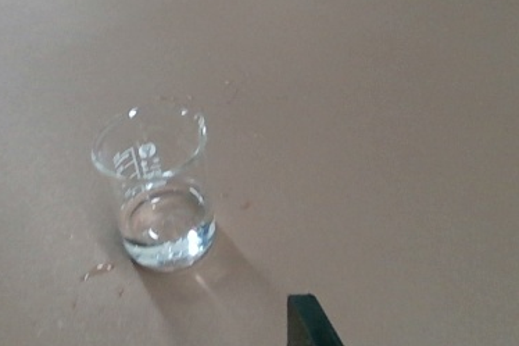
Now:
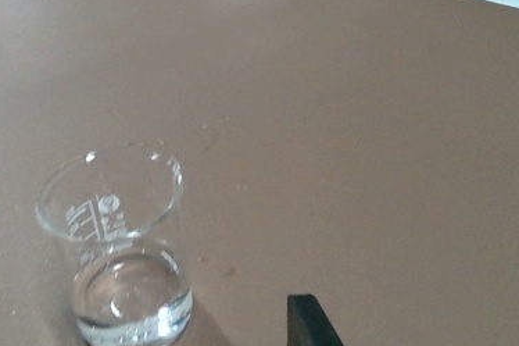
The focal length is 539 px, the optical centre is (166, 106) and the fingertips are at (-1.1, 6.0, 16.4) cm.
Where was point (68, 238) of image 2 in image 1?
[116, 176]
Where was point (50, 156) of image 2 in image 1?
[93, 110]
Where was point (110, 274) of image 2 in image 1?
[149, 206]
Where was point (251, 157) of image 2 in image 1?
[268, 110]
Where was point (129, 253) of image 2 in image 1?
[164, 190]
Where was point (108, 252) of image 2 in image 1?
[147, 188]
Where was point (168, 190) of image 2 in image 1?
[194, 139]
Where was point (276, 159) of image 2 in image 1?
[290, 111]
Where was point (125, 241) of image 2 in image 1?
[160, 179]
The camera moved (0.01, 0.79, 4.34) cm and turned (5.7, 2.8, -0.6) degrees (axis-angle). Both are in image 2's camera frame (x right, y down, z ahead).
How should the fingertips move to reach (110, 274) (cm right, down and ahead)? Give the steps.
Match in image 1: (149, 206)
Lens distortion: small, but the point shifts too little to triangulate reliably
Depth by eye ≈ 20.8 cm
Right of the camera = (x − centre x) × depth / focal length = (110 − 166) × 20.8 / 539 = -2.2 cm
Down from the camera = (y − centre y) × depth / focal length = (274 − 106) × 20.8 / 539 = 6.5 cm
From the fingertips = (right, down, depth) − fingertips = (-2.2, 6.5, 20.8) − (-1.1, 6.0, 16.4) = (-1.1, 0.5, 4.4) cm
Between the fingers? no
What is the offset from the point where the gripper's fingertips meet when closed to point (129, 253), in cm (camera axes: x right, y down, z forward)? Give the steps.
Match in image 1: (164, 190)
Lens distortion: small
With the camera's turn undone = (164, 190) rotated by (-5.7, -2.8, 0.6) degrees = (136, 246)
Parallax in x = 136 − 129 = 7 px, too small to triangulate
Depth by eye ≈ 21.7 cm
Right of the camera = (x − centre x) × depth / focal length = (129 − 166) × 21.7 / 539 = -1.5 cm
Down from the camera = (y − centre y) × depth / focal length = (253 − 106) × 21.7 / 539 = 5.9 cm
From the fingertips = (right, down, depth) − fingertips = (-1.5, 5.9, 21.7) − (-1.1, 6.0, 16.4) = (-0.4, -0.1, 5.3) cm
Between the fingers? no
